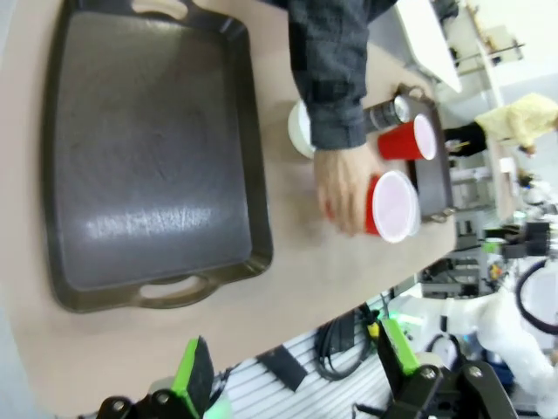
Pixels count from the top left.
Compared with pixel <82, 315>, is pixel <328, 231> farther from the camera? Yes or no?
yes

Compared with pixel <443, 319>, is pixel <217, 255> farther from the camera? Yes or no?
no

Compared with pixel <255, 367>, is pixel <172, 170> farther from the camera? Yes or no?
no

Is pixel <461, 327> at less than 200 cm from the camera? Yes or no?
yes

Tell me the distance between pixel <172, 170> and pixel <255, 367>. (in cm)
43.1

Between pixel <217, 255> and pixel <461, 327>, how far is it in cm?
75.5

